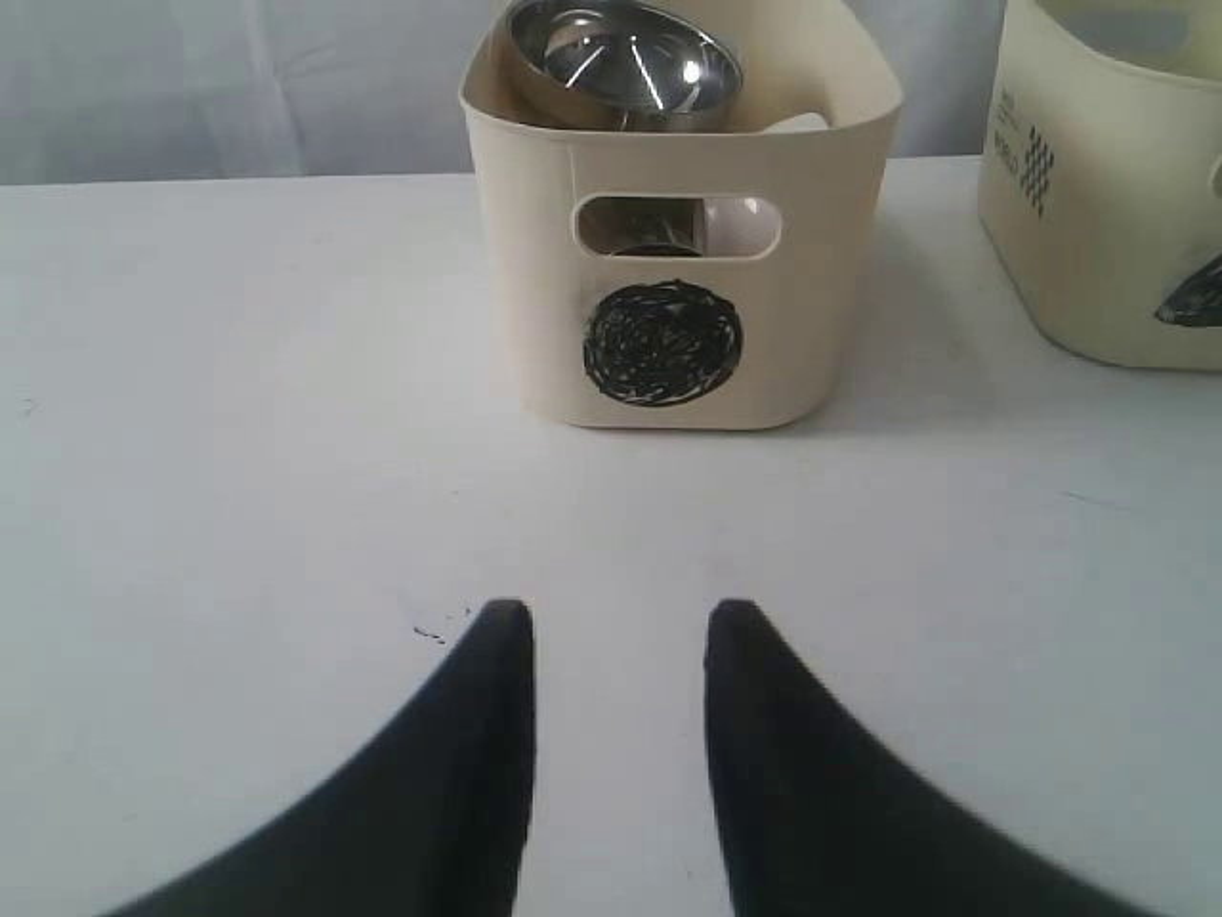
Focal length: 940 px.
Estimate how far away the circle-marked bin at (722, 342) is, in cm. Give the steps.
Real size ≈ 14.9 cm
Opposite edges: (484, 214), (873, 214)
Size in pixels = 873 − 484 = 389 px
Distance from the camera = focal length × real size ÷ size in pixels = 940 × 14.9 ÷ 389 = 36.0 cm
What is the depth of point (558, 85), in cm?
43.8
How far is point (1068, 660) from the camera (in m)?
0.32
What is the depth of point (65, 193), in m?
0.67
